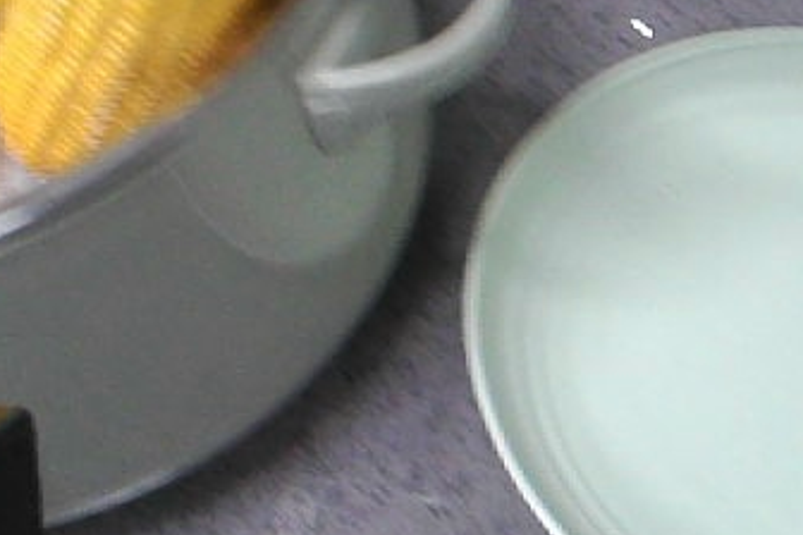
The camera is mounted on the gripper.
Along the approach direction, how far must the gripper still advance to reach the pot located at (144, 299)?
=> 12.6 cm.
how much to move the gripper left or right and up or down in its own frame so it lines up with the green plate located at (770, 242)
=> Right by 9.3 cm and down by 6.9 cm.
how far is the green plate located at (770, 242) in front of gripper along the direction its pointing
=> 22.7 cm.
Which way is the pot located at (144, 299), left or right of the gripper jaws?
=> Left.
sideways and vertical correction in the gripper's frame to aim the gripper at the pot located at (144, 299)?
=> Left by 6.8 cm and down by 3.8 cm.
